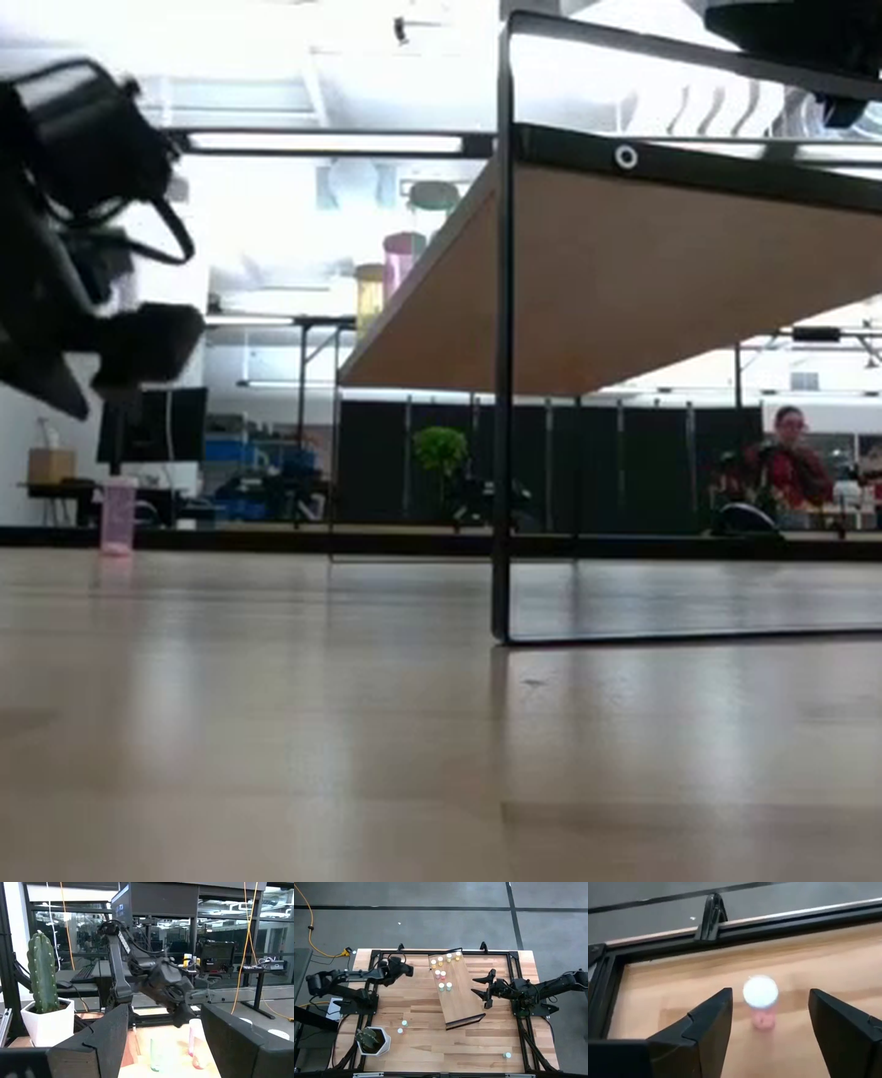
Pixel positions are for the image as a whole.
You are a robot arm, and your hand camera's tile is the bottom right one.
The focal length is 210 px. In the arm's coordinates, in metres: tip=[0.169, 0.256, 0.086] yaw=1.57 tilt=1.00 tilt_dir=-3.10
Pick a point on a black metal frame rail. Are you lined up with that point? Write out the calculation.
Black metal frame rail: pixel (807, 913)
Spot straight below the gripper: (774, 1049)
Error right in the image ≈ 0.049 m
Error up in the image ≈ 0.155 m
Image right, in the arm's axes = (cos(yaw), sin(yaw)) = (cos(1.57), sin(1.57)) = (0.001, 1.000)
Image up, in the arm's axes = (-sin(yaw), cos(yaw)) = (-1.000, 0.001)
Move = error right × image right + error up × image up = 0.049 × (0.001, 1.000) + 0.155 × (-1.000, 0.001) = (-0.155, 0.049) m
Target = tip + move = (0.169, 0.256) + (-0.155, 0.049) = (0.014, 0.305) m
Distance to move = √((-0.155)² + 0.049²) = 0.163 m
Lined up (within 0.02 m)? 0.163 ≥ 0.02, so no
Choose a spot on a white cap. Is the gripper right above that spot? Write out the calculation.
White cap: pixel (760, 999)
Spot straight below the gripper: (774, 1049)
Error right in the image ≈ -0.009 m
Error up in the image ≈ 0.018 m
Image right, in the arm's axes = (cos(yaw), sin(yaw)) = (cos(1.57), sin(1.57)) = (0.001, 1.000)
Image up, in the arm's axes = (-sin(yaw), cos(yaw)) = (-1.000, 0.001)
Move = error right × image right + error up × image up = -0.009 × (0.001, 1.000) + 0.018 × (-1.000, 0.001) = (-0.018, -0.009) m
Target = tip + move = (0.169, 0.256) + (-0.018, -0.009) = (0.151, 0.247) m
Distance to move = √((-0.018)² + (-0.009)²) = 0.02012 m
Lined up (within 0.02 m)? 0.02012 ≥ 0.02, so no
